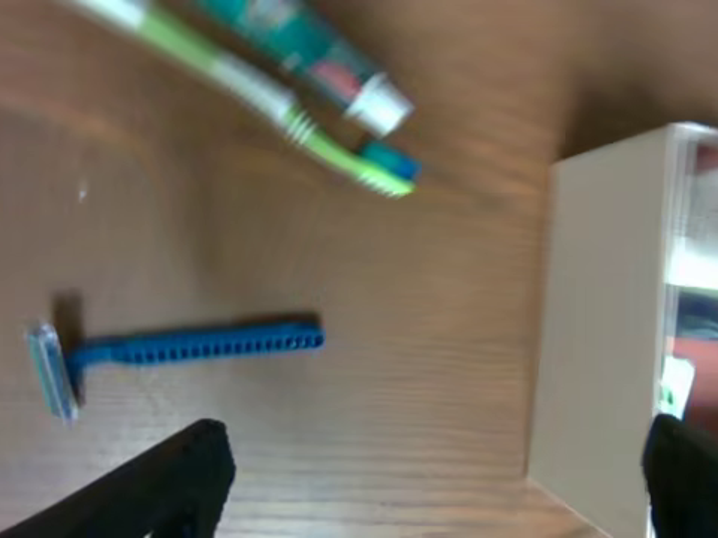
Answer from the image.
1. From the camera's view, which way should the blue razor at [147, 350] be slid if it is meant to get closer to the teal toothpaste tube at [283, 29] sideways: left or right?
right
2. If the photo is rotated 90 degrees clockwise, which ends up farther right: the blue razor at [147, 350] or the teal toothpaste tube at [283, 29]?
the teal toothpaste tube
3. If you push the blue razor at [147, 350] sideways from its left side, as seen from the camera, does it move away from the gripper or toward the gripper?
toward the gripper
